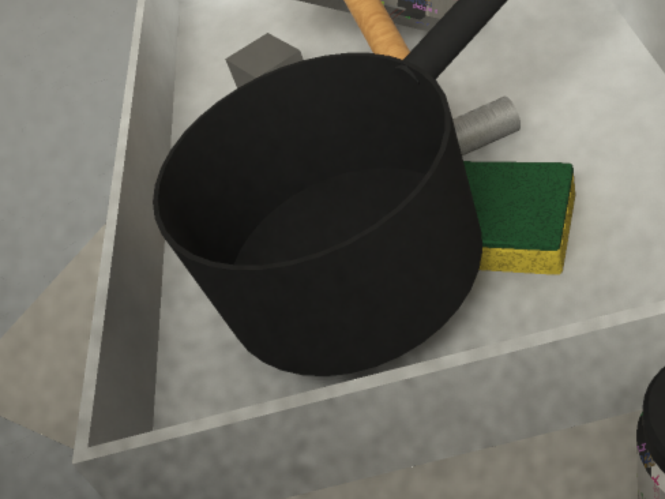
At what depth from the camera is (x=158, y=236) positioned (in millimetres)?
612

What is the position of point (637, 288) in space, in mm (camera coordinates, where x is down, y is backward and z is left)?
(22, -484, -176)

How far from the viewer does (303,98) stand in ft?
1.738

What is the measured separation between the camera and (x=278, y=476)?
44.0cm

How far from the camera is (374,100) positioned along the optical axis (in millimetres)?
520

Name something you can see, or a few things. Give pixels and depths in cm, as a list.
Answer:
- pot (339, 177): 57.1 cm

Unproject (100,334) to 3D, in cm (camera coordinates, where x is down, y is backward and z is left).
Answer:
(4.6, -46.8, 12.7)

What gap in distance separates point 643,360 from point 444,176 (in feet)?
0.430

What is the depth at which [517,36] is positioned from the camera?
27.09 inches

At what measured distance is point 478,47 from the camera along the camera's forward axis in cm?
69.1

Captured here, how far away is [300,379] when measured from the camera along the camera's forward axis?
50.3 centimetres

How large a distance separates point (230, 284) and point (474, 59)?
0.354m

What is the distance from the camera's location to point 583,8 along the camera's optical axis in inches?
27.19
